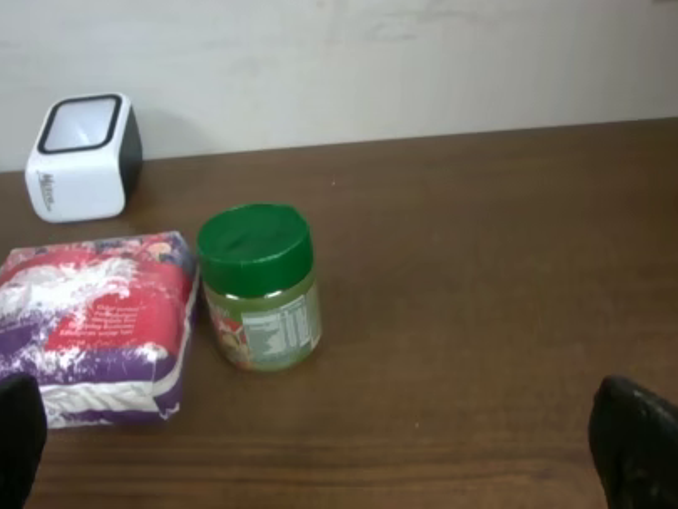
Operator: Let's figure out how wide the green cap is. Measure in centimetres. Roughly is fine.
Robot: Around 6 cm.
